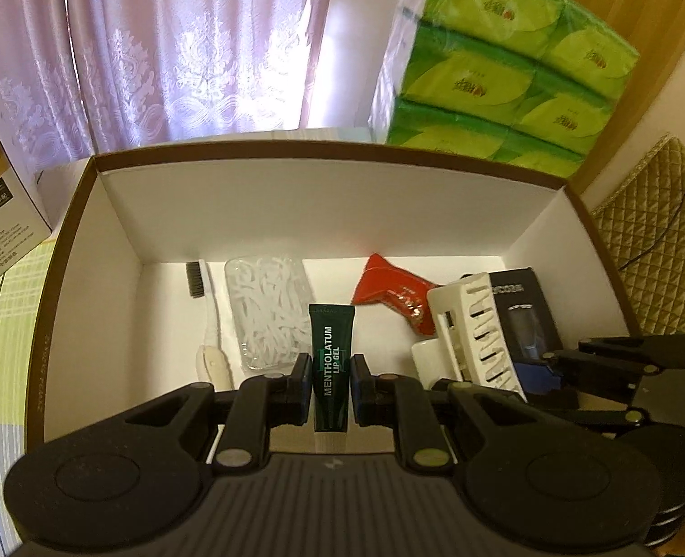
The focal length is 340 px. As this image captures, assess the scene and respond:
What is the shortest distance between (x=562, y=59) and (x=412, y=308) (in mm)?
291

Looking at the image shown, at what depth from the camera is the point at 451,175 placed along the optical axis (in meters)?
0.207

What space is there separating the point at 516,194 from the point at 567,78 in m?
0.171

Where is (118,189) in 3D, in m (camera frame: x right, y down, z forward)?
(-0.134, -0.054, 0.165)

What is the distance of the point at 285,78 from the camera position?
3.364 feet

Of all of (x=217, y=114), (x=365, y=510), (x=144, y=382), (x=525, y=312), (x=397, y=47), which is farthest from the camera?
(x=217, y=114)

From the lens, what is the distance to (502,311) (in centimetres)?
23.0

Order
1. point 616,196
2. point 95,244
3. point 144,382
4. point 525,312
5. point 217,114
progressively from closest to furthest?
point 95,244 → point 144,382 → point 525,312 → point 616,196 → point 217,114

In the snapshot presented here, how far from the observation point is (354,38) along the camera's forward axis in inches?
35.87

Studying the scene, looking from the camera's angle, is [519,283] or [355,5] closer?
[519,283]

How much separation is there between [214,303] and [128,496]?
20.4 cm

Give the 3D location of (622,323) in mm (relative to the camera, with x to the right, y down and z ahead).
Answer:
(199, 31, 176)

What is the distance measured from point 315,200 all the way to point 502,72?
0.739 ft

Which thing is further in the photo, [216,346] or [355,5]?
[355,5]

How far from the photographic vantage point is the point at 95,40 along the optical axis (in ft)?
2.028

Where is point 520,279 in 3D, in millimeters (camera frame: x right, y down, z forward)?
(146, 1, 249)

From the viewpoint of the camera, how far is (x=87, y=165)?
0.139m

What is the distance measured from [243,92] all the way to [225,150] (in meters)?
1.090

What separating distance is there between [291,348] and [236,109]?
1.157 meters

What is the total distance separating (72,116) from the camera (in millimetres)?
768

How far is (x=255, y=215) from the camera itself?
21.4 centimetres

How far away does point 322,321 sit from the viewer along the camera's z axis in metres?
0.166

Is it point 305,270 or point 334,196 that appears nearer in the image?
point 334,196
